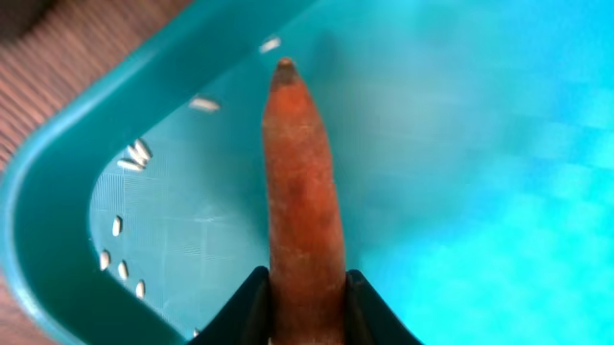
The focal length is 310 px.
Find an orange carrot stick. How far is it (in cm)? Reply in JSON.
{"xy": [305, 234], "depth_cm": 7.9}
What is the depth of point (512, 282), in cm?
11.7
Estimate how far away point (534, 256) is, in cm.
11.4
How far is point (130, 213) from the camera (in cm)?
9.7
